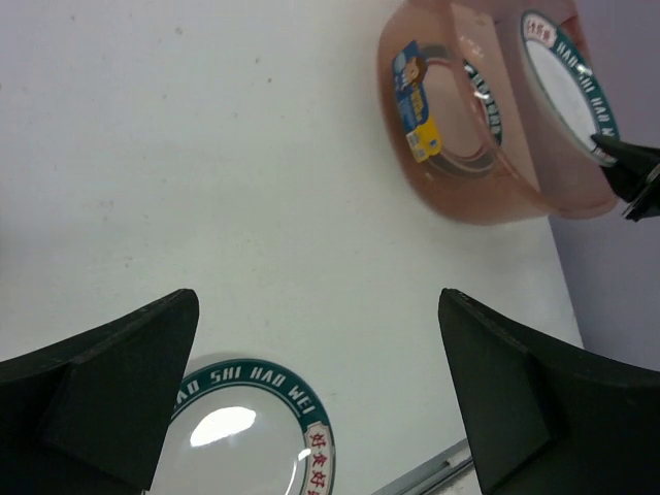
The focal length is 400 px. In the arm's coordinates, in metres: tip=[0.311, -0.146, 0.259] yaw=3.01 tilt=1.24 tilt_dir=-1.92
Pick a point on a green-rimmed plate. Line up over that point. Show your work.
Green-rimmed plate: pixel (242, 433)
Spot straight below the gripper: (172, 341)
Offset right in the image ≈ 0.069 m
Offset up in the image ≈ -0.082 m
Image right, in the arm's axes = (cos(yaw), sin(yaw)) = (cos(3.01), sin(3.01)) = (-0.991, 0.131)
Image up, in the arm's axes = (-sin(yaw), cos(yaw)) = (-0.131, -0.991)
Move = offset right × image right + offset up × image up = 0.069 × (-0.991, 0.131) + (-0.082) × (-0.131, -0.991) = (-0.058, 0.090) m
Target = tip + move = (0.311, -0.146) + (-0.058, 0.090) = (0.253, -0.056) m
Length of the move = √((-0.058)² + 0.090²) = 0.107 m
Already lined up (within 0.02 m)? 0.107 ≥ 0.02, so no
